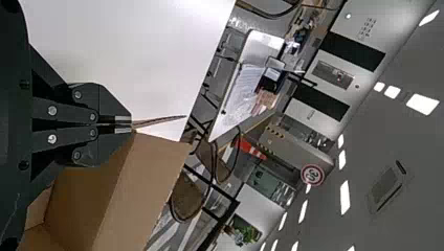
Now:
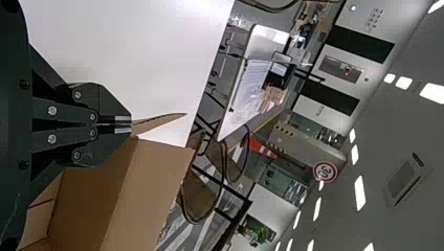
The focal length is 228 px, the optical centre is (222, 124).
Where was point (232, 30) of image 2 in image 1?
[229, 32]
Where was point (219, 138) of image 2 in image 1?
[210, 139]
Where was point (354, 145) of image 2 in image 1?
[342, 151]
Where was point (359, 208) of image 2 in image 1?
[343, 212]
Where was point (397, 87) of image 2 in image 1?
[385, 95]
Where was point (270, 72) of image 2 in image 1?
[264, 76]
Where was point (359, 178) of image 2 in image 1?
[345, 182]
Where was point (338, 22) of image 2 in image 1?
[333, 29]
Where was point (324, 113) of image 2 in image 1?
[314, 117]
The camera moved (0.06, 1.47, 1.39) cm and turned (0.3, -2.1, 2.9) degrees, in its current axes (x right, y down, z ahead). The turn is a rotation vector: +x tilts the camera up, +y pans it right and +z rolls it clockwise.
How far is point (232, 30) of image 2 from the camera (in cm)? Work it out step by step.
Match in image 1: (229, 32)
Lens distortion: small
With the camera's turn undone = (229, 32) rotated by (-0.3, 2.1, -2.9) degrees = (233, 33)
Shift in y = 33 - 30 = 3 px, too small to triangulate
Depth by eye ≈ 215.9 cm
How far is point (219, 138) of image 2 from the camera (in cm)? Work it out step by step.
Match in image 1: (210, 139)
Lens distortion: small
With the camera's turn undone = (210, 139) rotated by (-0.3, 2.1, -2.9) degrees = (219, 141)
Shift in y = 141 - 138 = 3 px, too small to triangulate
Depth by eye ≈ 120.0 cm
